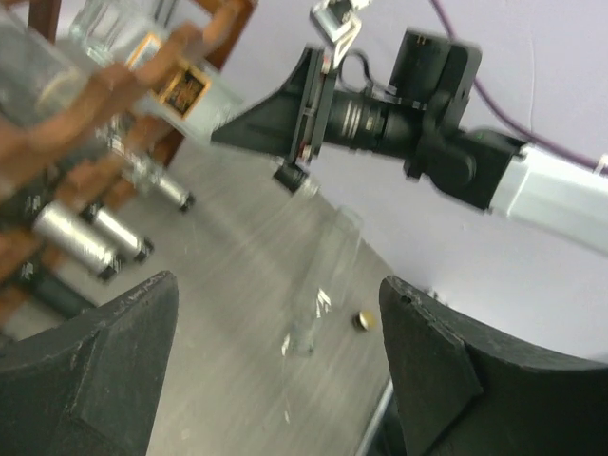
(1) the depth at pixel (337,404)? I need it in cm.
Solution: 53.4 centimeters
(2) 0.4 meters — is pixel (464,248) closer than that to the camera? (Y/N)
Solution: N
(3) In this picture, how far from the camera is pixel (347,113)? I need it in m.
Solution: 0.384 meters
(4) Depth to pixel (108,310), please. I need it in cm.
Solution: 10.2 centimeters
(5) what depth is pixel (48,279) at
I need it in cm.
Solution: 36.8 centimeters
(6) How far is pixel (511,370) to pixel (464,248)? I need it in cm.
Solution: 69.3 centimeters
